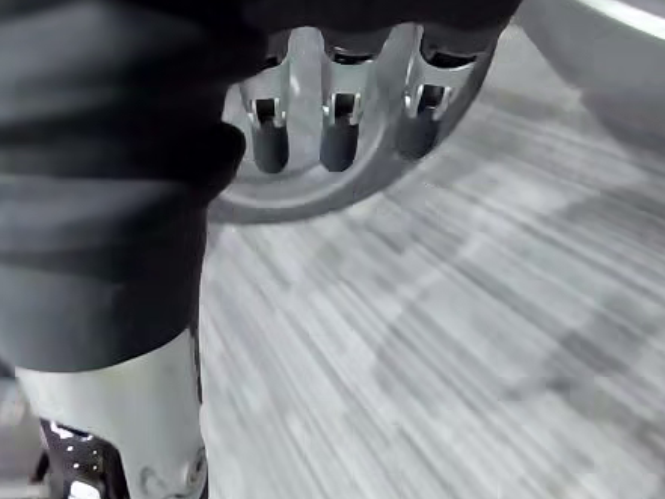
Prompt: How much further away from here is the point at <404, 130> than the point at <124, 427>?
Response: About 105 mm.

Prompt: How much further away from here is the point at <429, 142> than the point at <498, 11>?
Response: About 96 mm.

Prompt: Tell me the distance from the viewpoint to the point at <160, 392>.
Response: About 73 mm.

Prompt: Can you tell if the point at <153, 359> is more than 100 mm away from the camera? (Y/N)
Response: N.

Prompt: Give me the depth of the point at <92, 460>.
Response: About 67 mm.

